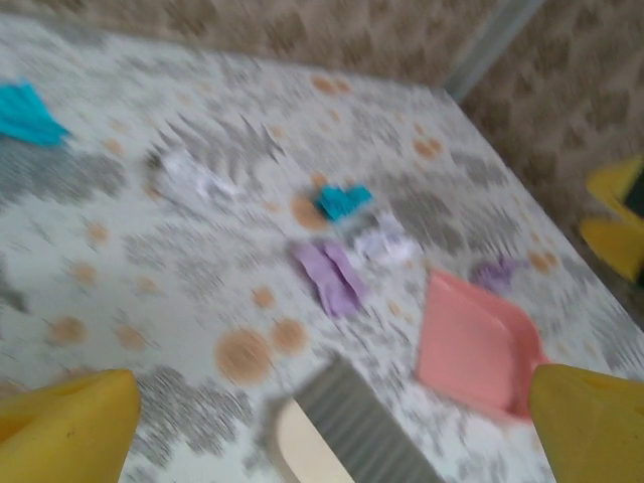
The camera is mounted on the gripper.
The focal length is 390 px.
Suppose a coordinate system puts the small purple scrap located at (340, 287) at a lower x than the pink dustpan located at (481, 352). Toward which image side, right or left, does x increase?
right
If the camera pans steadily, which direction, left or right, makes the pink dustpan located at (481, 352) drop out of view soonest?
left
